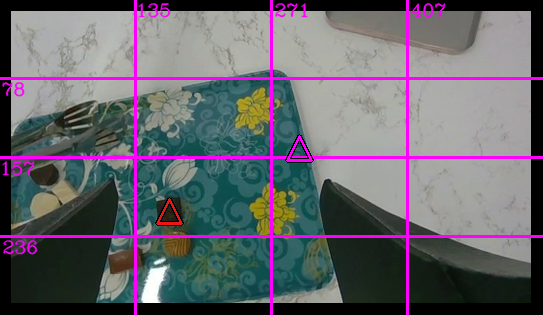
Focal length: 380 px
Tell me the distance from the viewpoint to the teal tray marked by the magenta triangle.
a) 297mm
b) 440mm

b)

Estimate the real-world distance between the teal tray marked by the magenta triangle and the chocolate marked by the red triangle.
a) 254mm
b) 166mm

b)

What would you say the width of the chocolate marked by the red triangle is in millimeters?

27mm

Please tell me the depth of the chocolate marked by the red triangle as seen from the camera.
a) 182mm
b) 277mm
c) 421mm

c)

